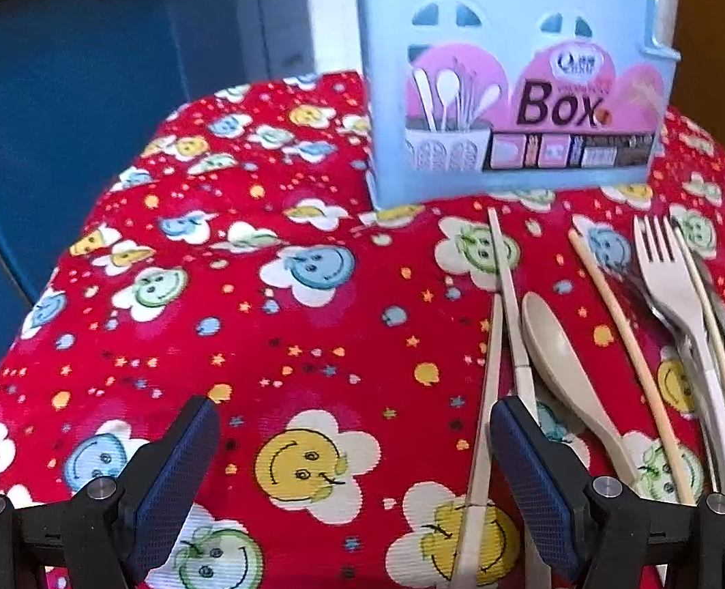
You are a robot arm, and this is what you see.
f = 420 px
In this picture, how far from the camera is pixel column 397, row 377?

149 millimetres

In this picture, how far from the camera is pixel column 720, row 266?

176 millimetres

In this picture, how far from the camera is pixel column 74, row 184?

469 millimetres

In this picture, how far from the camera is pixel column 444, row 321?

166 millimetres

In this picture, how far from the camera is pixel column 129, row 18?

479 millimetres

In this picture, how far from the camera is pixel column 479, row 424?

132 millimetres

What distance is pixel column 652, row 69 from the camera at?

171 millimetres

